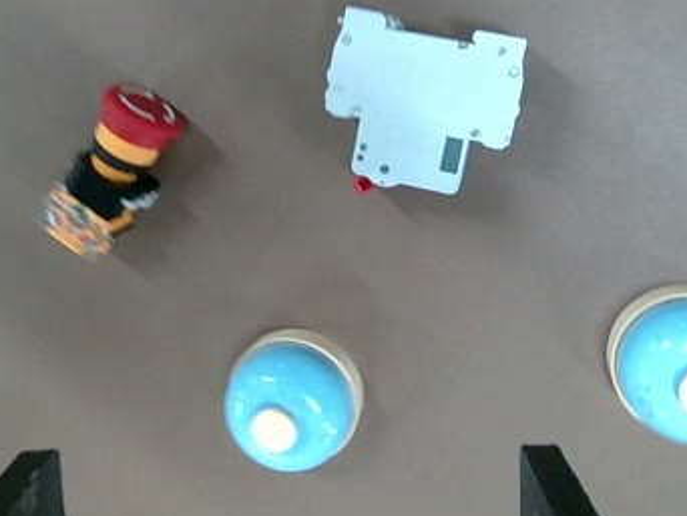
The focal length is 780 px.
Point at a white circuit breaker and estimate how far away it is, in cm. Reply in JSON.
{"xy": [422, 99], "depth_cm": 31.1}
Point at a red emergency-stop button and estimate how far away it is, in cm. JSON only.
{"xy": [113, 171], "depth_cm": 35.4}
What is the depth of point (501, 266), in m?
0.35
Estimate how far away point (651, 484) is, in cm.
34.7
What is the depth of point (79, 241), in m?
0.36
